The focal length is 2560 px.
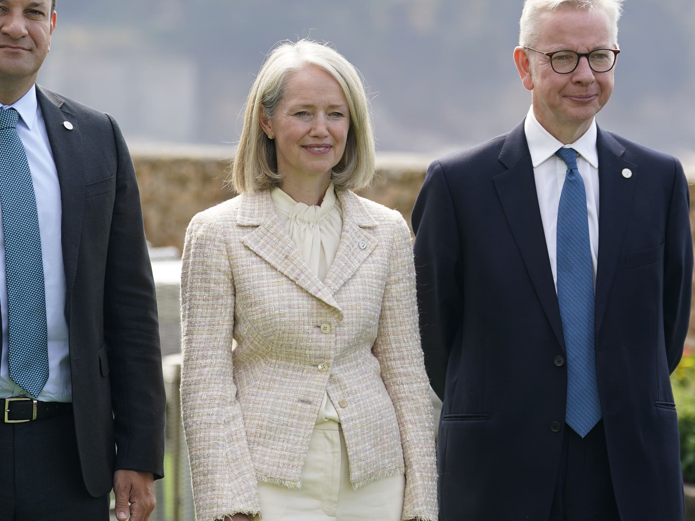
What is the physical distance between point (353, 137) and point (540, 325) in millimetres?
597

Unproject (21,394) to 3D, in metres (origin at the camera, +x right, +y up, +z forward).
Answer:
(-0.69, -0.28, 5.48)

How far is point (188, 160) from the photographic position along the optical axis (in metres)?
25.9

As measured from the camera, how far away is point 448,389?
6061 mm

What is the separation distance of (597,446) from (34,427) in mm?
1253

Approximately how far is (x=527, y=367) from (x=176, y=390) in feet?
10.4

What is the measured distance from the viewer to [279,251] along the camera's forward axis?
5439 mm

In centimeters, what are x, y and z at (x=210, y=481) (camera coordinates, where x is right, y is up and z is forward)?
(-28, -45, 519)

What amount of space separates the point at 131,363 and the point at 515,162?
1026 millimetres

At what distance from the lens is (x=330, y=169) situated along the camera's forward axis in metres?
5.73

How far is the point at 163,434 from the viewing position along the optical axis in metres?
5.89

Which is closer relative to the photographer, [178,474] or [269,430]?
[269,430]

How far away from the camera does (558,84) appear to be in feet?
19.2

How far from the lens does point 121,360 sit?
19.0 feet

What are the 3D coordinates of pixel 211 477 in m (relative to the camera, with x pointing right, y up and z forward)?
(-0.27, -0.44, 5.19)

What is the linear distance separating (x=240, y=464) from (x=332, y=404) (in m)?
0.28

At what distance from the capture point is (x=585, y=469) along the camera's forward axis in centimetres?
572

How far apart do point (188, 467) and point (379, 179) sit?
538 inches

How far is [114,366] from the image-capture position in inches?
230
